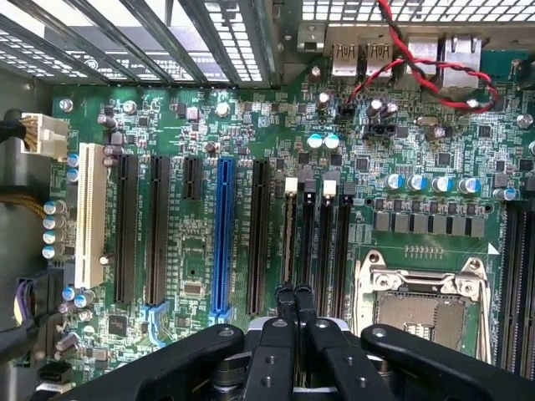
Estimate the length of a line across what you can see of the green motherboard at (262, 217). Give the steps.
Real span ≈ 23.6 cm
Endpoints: (105, 226), (503, 205)
Span in the image = sqrt((503 - 105)^2 + (226 - 205)^2) = 399 px
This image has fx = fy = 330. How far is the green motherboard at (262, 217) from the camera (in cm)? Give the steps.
Distance = focal length * real span / span in the image = 330 * 23.6 / 399 = 19.5 cm
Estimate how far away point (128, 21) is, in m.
0.125
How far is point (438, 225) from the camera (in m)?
0.181
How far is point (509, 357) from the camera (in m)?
0.183
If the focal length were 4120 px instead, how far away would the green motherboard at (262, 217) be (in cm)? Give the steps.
Distance = focal length * real span / span in the image = 4120 * 23.6 / 399 = 243.7 cm
